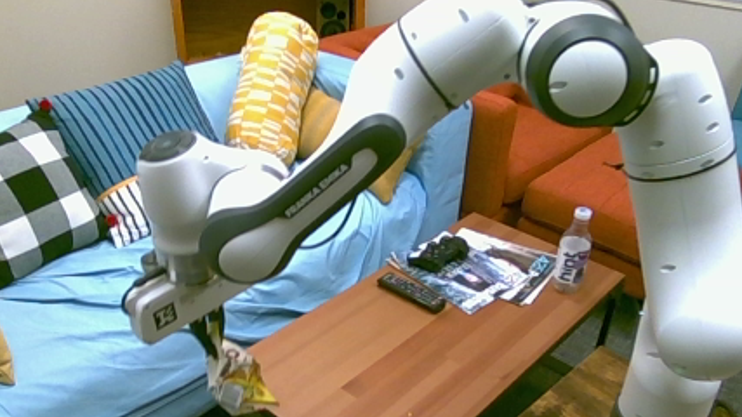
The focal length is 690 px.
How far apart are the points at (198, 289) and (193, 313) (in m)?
0.04
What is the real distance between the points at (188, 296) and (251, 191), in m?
0.21
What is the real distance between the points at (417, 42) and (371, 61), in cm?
5.4
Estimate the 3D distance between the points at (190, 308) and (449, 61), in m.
0.46
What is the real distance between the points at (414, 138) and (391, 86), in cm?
6.1
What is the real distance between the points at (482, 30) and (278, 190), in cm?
25.5
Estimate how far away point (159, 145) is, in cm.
78.5
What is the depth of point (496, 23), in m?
0.66
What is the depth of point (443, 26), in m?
0.67
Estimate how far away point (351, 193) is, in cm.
72.1
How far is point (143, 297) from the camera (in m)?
0.86
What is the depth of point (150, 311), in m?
0.87
